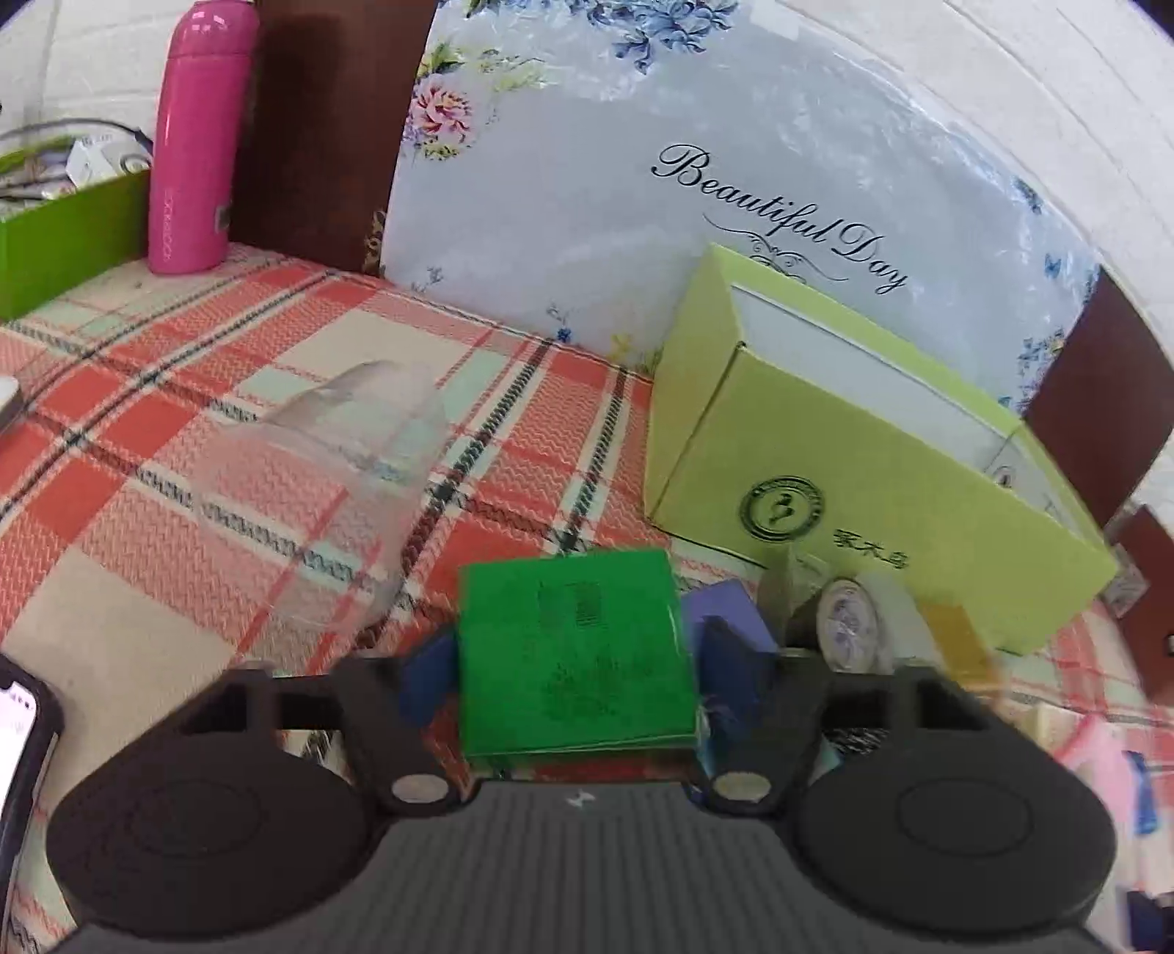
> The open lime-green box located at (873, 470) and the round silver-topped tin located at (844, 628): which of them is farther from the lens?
The open lime-green box lies farther out.
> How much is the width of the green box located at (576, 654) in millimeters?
Roughly 58 millimetres.
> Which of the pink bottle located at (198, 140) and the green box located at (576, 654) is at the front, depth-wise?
It looks like the green box is nearer.
